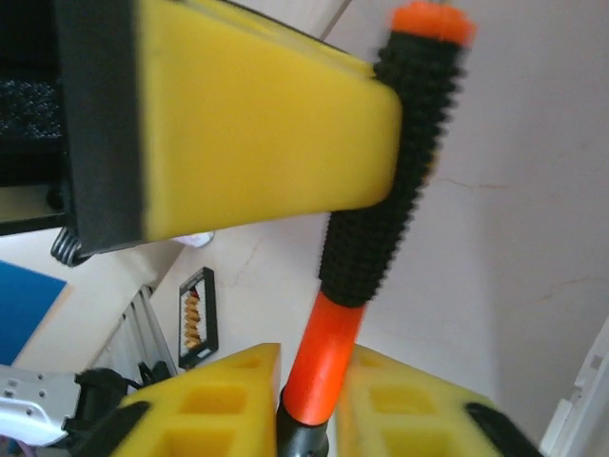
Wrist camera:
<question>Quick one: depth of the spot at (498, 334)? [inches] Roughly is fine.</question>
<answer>12 in</answer>
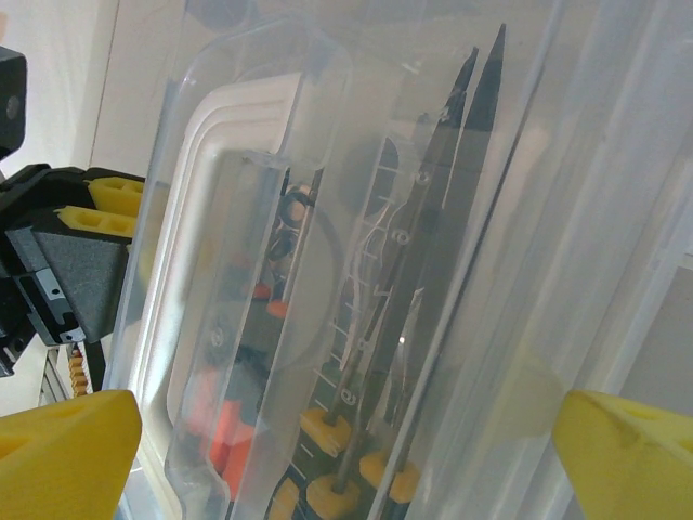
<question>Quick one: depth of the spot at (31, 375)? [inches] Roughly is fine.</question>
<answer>28 in</answer>
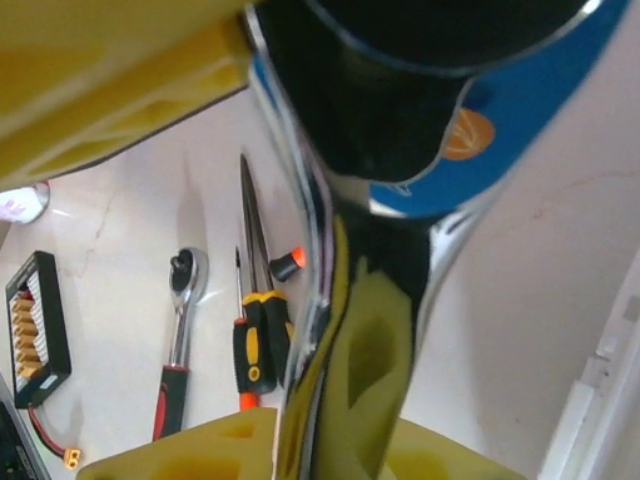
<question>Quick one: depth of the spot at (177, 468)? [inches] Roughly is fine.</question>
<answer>3 in</answer>
